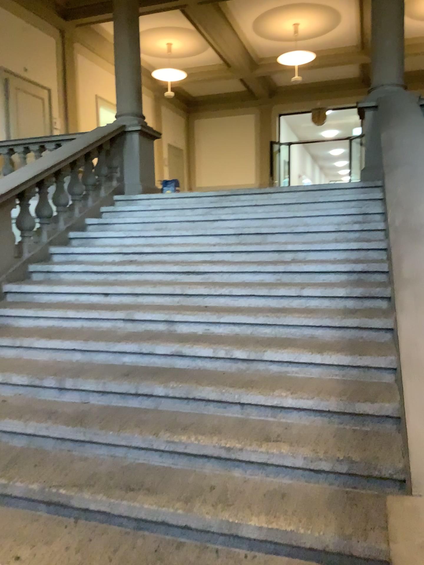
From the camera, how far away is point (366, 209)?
15.0 feet

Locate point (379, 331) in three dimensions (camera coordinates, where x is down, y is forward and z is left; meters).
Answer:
(0.34, 2.90, -1.04)

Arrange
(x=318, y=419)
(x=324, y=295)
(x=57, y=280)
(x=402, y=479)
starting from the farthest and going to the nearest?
(x=57, y=280)
(x=324, y=295)
(x=318, y=419)
(x=402, y=479)

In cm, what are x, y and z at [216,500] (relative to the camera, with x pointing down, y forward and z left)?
(97, 203, -2)

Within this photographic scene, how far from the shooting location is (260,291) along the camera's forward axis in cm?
354

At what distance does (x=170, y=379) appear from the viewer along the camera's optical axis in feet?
9.33

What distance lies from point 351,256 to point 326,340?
1.15 metres

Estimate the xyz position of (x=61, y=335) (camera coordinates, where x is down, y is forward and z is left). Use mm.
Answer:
(432, 3438, 1088)

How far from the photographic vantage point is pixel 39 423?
262 cm

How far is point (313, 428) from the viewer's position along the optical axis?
2334 millimetres

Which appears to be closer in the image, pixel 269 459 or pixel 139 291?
pixel 269 459

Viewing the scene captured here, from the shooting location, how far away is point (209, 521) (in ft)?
6.44

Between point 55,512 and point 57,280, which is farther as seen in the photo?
point 57,280

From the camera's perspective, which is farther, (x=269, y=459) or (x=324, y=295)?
(x=324, y=295)

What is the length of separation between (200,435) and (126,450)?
1.33 feet

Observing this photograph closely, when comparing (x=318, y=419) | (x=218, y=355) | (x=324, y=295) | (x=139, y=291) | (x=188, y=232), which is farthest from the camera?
(x=188, y=232)

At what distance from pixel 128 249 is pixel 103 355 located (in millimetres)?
1715

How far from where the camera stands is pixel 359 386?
8.38 feet

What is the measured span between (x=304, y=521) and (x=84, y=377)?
1632 millimetres

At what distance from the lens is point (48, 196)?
15.8ft

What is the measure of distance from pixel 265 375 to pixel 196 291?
1.14 meters

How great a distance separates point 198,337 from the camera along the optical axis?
3197 mm

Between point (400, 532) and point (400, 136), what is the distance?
3.10 m
